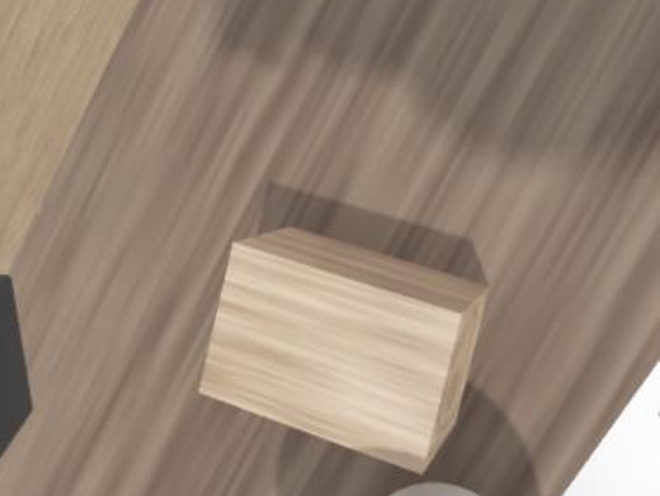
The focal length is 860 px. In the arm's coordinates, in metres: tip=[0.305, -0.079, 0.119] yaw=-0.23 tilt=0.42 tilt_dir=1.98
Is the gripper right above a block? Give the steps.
Block: at (344, 344)
Spot straight below the gripper: (506, 230)
Offset right in the picture ≈ -0.036 m
Offset up in the picture ≈ -0.026 m
Picture right, in the arm's axes = (cos(yaw), sin(yaw)) = (cos(-0.23), sin(-0.23)) = (0.974, -0.228)
Picture up, in the arm's axes = (-sin(yaw), cos(yaw)) = (0.228, 0.974)
Move = offset right × picture right + offset up × picture up = -0.036 × (0.974, -0.228) + (-0.026) × (0.228, 0.974) = (-0.041, -0.017) m
Goal = tip + move = (0.305, -0.079) + (-0.041, -0.017) = (0.264, -0.096) m
Distance to move = √((-0.041)² + (-0.017)²) = 0.044 m
Lined up (within 0.02 m)? 0.044 ≥ 0.02, so no
